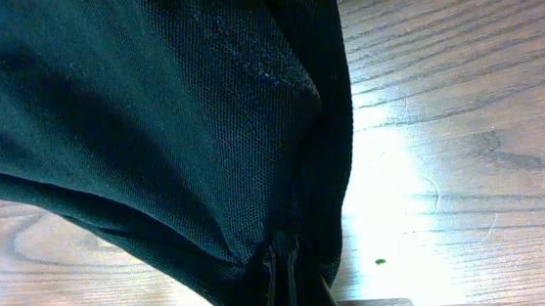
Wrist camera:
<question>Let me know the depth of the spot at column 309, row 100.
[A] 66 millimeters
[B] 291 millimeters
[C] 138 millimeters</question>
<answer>[C]</answer>
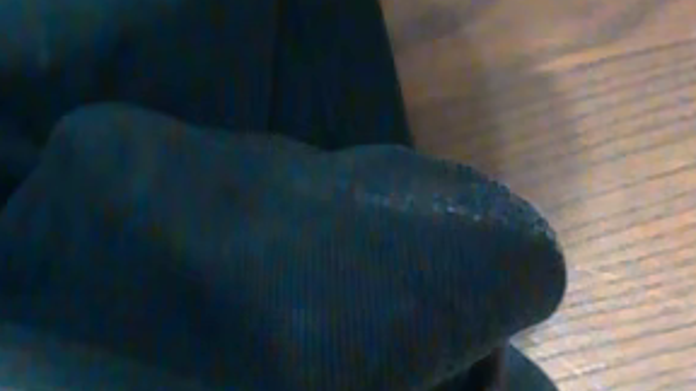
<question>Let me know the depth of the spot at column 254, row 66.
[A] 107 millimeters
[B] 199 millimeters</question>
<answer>[B]</answer>
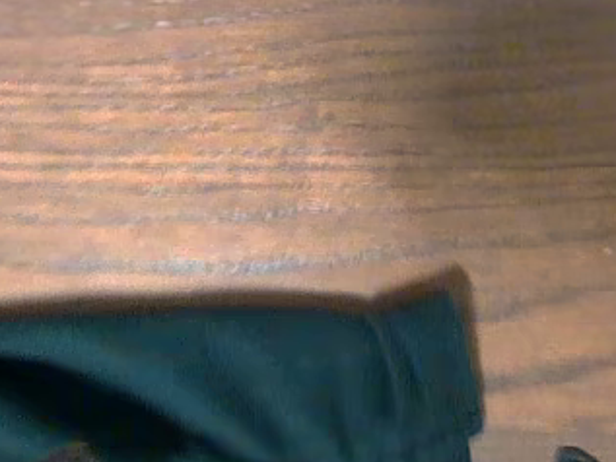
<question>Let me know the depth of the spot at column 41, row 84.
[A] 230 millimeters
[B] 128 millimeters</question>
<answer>[A]</answer>
